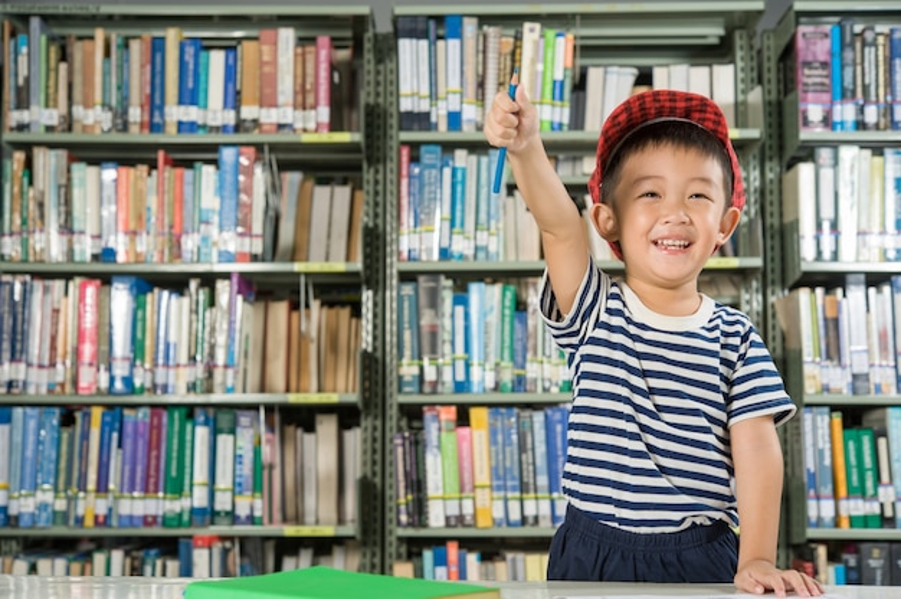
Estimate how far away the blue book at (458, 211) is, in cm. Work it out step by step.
Opposite edges: (460, 149), (456, 259)
Actual span ≈ 34.3 cm
Span in the image = √((460 − 456)² + (259 − 149)²) = 110 px
Focal length ≈ 1060 px
Distance from the camera = focal length × actual span ÷ span in the image = 1060 × 34.3 ÷ 110 = 330.5 cm
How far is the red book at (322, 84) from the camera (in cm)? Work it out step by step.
Opposite edges: (323, 35), (323, 132)
Actual span ≈ 30.5 cm
Span in the image = 132 − 35 = 97 px
Distance from the camera = focal length × actual span ÷ span in the image = 1060 × 30.5 ÷ 97 = 333.3 cm
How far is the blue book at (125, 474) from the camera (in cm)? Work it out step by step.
Opposite edges: (129, 408), (123, 526)
Actual span ≈ 36.4 cm
Span in the image = √((129 − 123)² + (526 − 408)²) = 118 px
Distance from the camera = focal length × actual span ÷ span in the image = 1060 × 36.4 ÷ 118 = 327.0 cm
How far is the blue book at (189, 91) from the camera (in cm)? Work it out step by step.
Opposite edges: (191, 38), (187, 132)
Actual span ≈ 30.0 cm
Span in the image = √((191 − 187)² + (132 − 38)²) = 94 px
Distance from the camera = focal length × actual span ÷ span in the image = 1060 × 30.0 ÷ 94 = 338.3 cm
